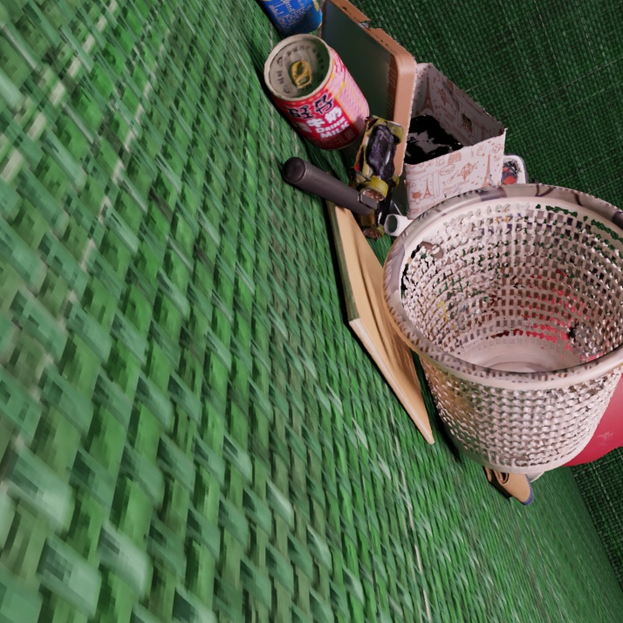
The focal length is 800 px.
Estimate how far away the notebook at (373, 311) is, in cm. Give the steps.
Opposite edges: (347, 210), (424, 438)
True size ≈ 20.3 cm
Apparent size = √((424 - 347)² + (438 - 210)²) = 241 px
Distance from the camera = focal length · true size / apparent size = 800 · 20.3 / 241 = 67.4 cm
